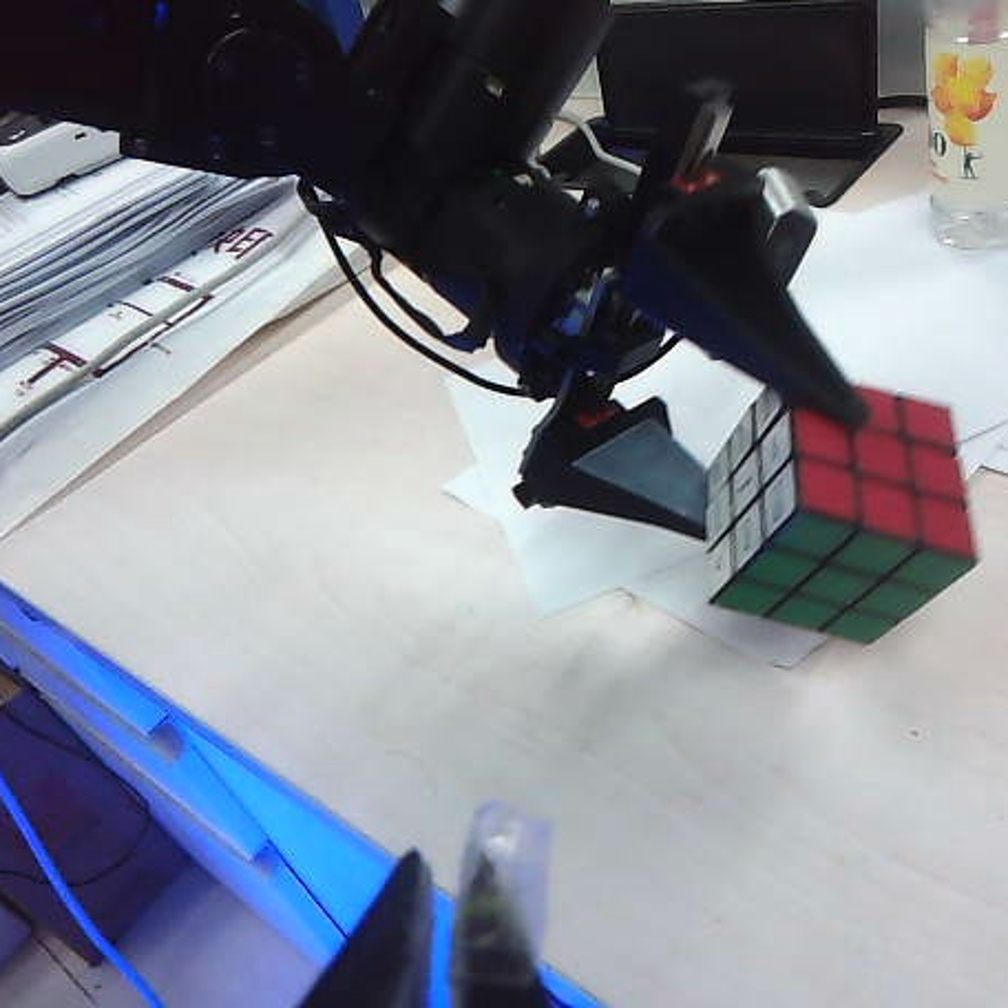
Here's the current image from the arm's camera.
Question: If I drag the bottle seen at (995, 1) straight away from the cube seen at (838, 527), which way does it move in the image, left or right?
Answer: right

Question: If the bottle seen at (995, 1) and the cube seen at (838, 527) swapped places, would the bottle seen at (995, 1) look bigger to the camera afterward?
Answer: yes

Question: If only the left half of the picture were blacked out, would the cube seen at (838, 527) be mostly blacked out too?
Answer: no

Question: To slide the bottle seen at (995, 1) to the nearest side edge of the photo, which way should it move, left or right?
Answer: right

